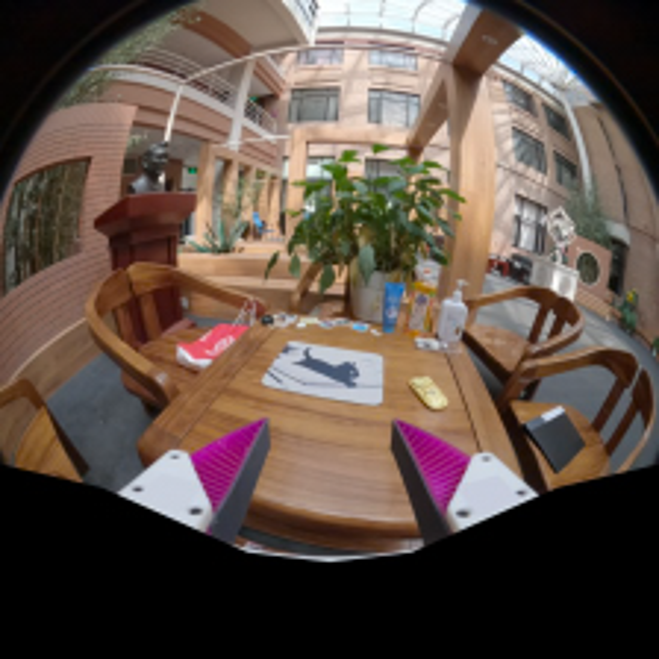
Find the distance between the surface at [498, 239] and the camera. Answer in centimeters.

582.9 centimeters from the camera.

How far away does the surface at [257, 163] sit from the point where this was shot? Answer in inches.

Depth: 236.2 inches.

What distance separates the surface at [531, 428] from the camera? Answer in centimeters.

Depth: 57.5 centimeters.

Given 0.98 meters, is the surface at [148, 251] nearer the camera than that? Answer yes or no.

No.

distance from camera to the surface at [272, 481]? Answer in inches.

Around 12.6 inches.

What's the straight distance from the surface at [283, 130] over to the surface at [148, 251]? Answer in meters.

Close to 7.250 meters.

